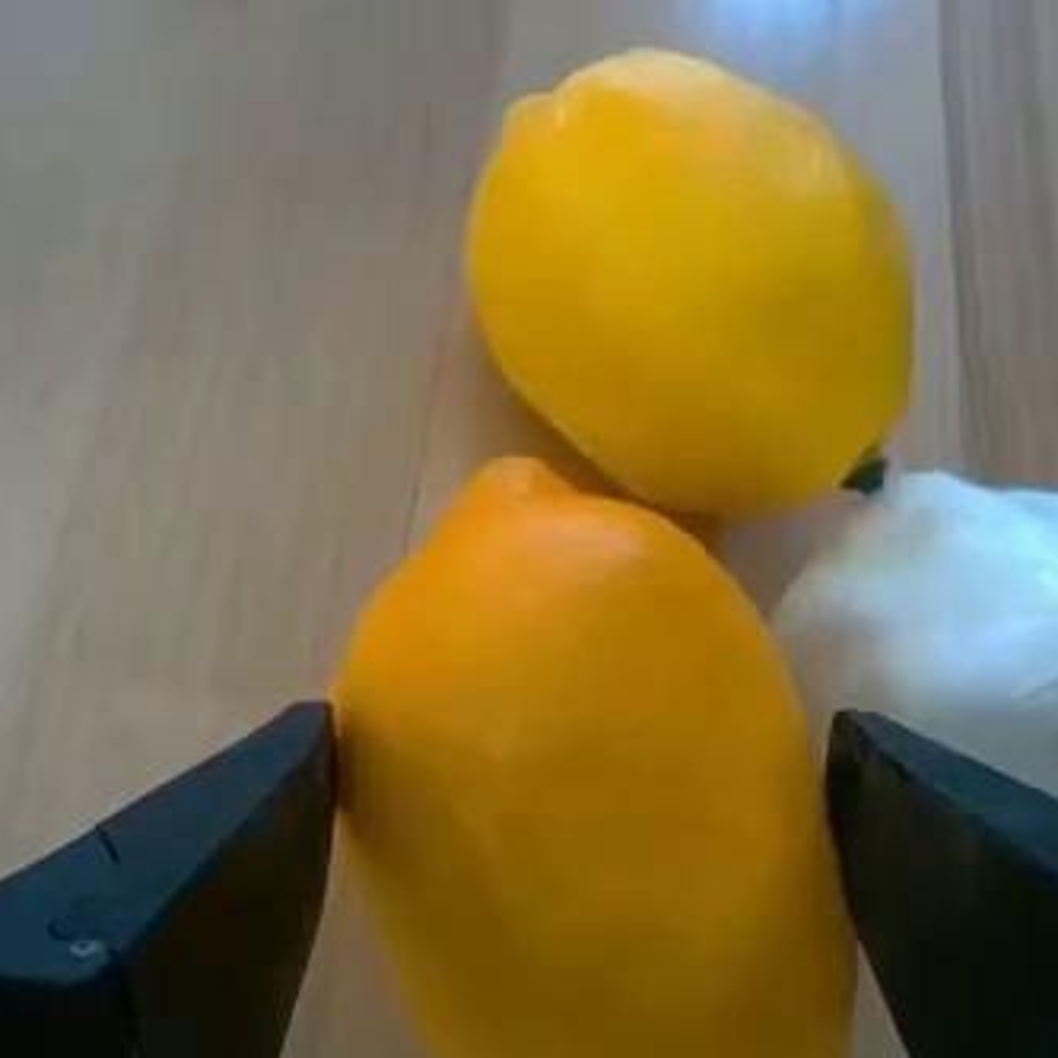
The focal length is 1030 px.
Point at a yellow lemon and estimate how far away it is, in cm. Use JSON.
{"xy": [703, 271], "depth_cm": 12.3}
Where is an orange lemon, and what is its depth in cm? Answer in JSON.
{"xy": [595, 792], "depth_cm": 9.5}
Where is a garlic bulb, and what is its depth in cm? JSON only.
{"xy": [1056, 637], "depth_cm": 11.3}
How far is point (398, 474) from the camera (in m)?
0.150
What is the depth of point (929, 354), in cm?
18.5
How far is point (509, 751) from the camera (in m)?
0.096
